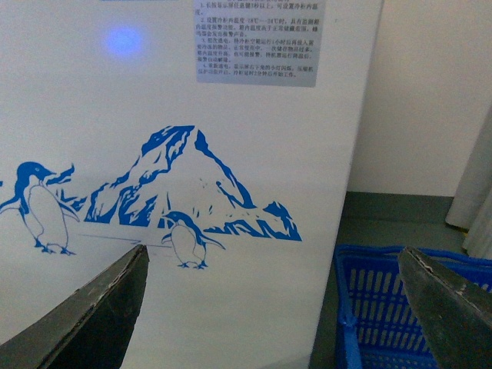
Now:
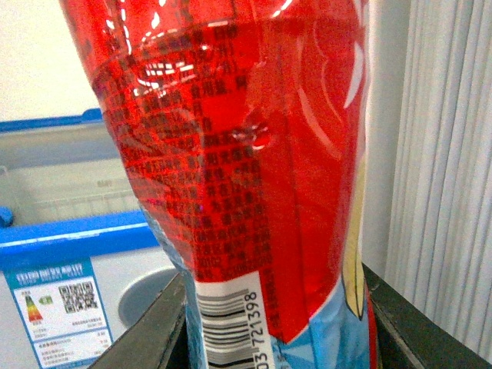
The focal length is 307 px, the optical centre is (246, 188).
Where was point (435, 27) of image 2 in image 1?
out of view
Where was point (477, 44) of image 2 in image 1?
out of view
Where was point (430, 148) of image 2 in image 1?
out of view
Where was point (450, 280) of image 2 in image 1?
out of view
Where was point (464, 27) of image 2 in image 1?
out of view
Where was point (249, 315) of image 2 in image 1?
out of view
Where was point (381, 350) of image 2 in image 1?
on the gripper
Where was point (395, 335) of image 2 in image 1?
on the gripper
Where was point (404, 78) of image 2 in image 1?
out of view
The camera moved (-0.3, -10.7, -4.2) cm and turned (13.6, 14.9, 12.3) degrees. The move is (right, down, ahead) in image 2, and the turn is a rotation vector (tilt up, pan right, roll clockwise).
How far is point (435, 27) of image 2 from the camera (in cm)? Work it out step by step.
In image 1: out of view, so can't triangulate
Depth by eye ≈ 52.9 cm
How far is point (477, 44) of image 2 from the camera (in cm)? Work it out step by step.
In image 1: out of view, so can't triangulate
Depth by eye ≈ 47.2 cm
